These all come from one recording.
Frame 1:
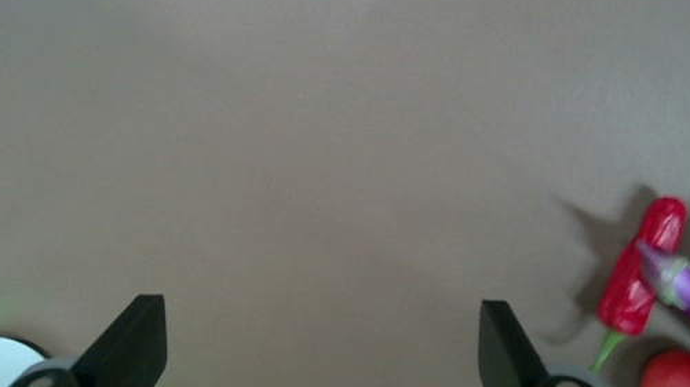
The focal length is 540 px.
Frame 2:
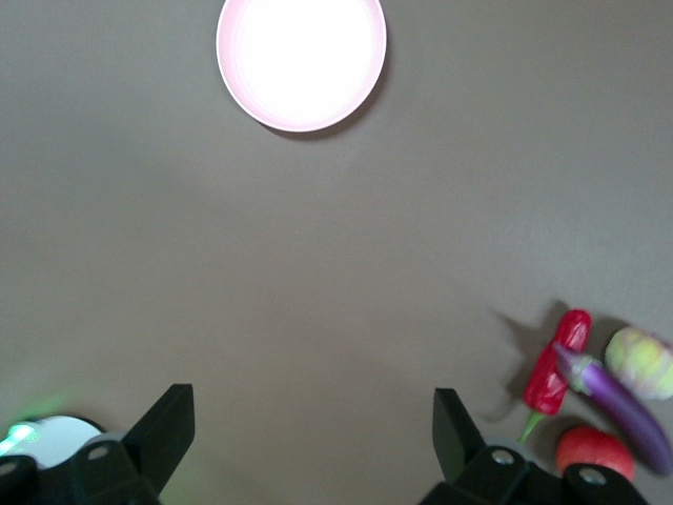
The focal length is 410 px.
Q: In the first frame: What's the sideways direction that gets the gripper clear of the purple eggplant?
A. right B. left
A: B.
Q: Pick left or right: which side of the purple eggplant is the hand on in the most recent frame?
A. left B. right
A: A.
